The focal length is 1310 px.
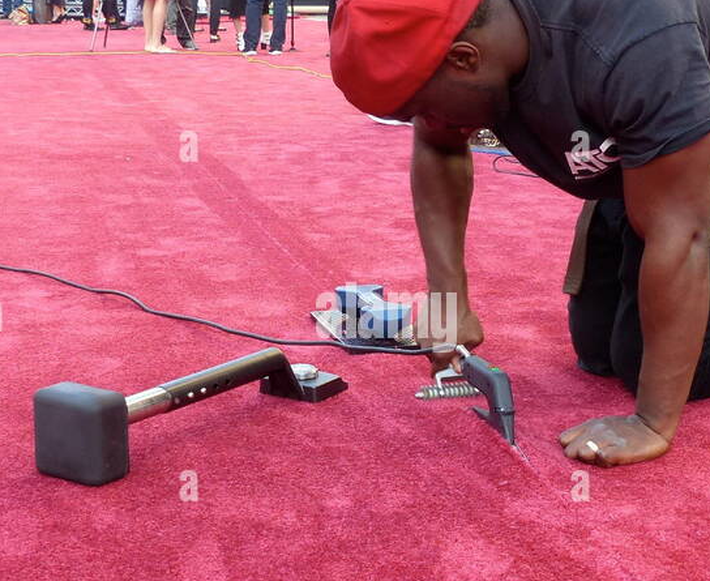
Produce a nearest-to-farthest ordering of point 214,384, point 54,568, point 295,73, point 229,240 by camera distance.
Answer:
1. point 54,568
2. point 214,384
3. point 229,240
4. point 295,73

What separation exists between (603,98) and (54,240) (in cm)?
248

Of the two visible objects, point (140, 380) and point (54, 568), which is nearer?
point (54, 568)

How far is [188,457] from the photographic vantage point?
7.99 feet

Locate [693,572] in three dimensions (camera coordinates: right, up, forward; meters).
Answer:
(0.51, -0.42, 1.94)

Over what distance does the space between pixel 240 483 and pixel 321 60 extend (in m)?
9.61

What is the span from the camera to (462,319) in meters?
2.80

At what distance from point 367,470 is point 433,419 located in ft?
1.00

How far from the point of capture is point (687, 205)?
7.10 ft

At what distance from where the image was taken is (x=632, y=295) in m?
2.60

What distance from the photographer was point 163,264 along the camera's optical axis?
3.93 metres

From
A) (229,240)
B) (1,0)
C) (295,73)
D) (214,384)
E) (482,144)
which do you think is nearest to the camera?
(214,384)

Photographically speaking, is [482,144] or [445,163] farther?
[482,144]

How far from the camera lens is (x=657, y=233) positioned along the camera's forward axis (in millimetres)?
2186

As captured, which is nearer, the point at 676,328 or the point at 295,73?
the point at 676,328

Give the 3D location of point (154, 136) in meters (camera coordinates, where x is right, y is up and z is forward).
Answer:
(-1.00, 0.77, 6.68)

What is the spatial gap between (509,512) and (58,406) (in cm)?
79

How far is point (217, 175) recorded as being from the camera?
5.49m

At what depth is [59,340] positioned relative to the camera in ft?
10.3

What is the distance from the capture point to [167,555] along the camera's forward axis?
2008 millimetres

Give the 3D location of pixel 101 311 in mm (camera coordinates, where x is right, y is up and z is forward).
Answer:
(-653, -56, 3403)

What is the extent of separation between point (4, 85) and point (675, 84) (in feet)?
26.2

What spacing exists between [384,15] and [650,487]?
92 centimetres
